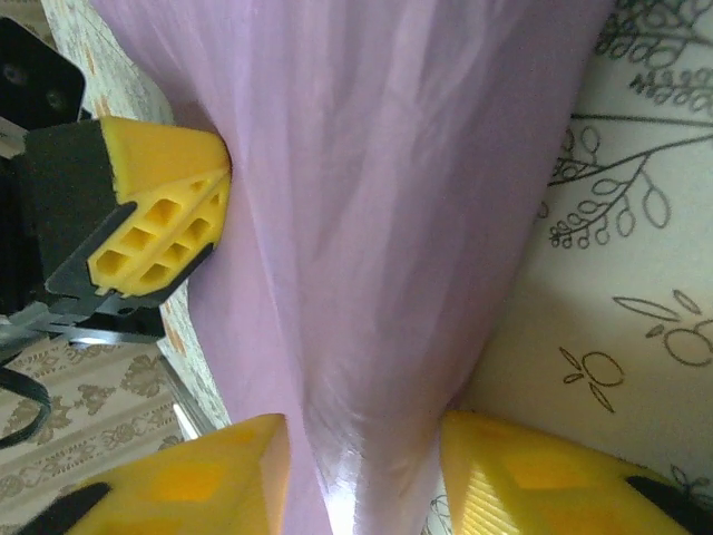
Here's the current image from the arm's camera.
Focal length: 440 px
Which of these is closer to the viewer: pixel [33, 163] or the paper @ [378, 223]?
The paper @ [378, 223]

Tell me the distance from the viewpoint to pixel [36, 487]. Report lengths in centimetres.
56.5 cm

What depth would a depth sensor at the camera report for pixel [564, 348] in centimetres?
6.9 cm

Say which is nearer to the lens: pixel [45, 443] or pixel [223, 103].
Pixel [223, 103]

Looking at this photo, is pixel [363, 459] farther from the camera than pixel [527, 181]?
Yes

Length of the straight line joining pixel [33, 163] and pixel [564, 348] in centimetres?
16.8 cm

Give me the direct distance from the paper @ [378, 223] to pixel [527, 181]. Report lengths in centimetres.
2.2 cm

